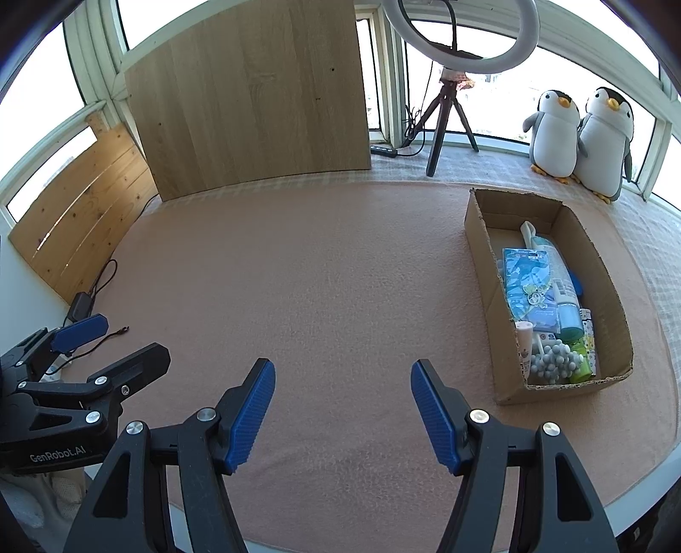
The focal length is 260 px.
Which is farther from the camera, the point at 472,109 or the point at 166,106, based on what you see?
the point at 472,109

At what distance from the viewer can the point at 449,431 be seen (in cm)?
6.8

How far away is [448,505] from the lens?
159 mm

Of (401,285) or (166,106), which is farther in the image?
(166,106)

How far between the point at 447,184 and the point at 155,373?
18.58 inches

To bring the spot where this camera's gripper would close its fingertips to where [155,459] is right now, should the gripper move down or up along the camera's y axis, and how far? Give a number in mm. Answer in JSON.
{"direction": "down", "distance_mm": 16}

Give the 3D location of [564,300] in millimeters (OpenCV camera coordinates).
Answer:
(226, 5, 196)

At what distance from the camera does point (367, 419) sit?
0.220 meters

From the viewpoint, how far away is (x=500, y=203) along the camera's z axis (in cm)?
29.6

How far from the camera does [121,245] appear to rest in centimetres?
47.9

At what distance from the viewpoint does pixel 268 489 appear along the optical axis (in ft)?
0.617

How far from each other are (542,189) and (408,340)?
44.6 cm

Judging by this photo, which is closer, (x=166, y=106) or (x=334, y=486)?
(x=334, y=486)

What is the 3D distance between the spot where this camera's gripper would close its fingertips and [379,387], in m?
0.124

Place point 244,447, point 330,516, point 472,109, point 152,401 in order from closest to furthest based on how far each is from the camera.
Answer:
point 244,447, point 330,516, point 152,401, point 472,109

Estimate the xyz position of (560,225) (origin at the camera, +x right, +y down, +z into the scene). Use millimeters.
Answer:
(324, -104, 278)

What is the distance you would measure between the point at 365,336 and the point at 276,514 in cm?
20.4

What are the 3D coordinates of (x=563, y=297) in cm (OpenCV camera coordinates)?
(22.7, 0.2, 19.8)

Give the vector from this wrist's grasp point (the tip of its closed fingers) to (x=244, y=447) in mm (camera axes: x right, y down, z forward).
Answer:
(-33, 13, -59)

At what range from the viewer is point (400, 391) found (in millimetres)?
231

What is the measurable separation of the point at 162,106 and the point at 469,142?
708mm

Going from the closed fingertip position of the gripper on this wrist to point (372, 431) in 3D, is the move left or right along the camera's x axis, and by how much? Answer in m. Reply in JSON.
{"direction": "right", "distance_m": 0.027}

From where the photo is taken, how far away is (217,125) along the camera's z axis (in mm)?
412

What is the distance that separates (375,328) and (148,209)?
696mm

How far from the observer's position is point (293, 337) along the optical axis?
0.280 m

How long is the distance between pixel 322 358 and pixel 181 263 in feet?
0.997

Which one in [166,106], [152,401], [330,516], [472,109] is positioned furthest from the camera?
[472,109]
